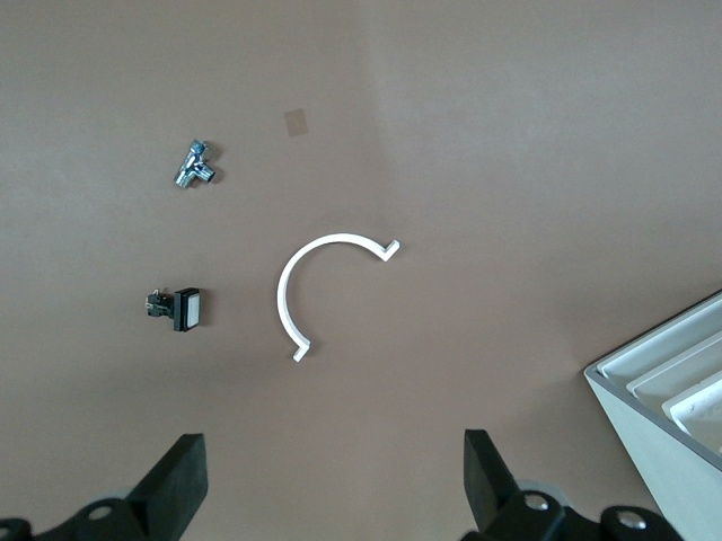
The horizontal and vertical correction to target the white curved clip is 3.1cm to the right and 5.7cm up.
To be level with the white curved clip, the gripper must still advance 38.0cm.
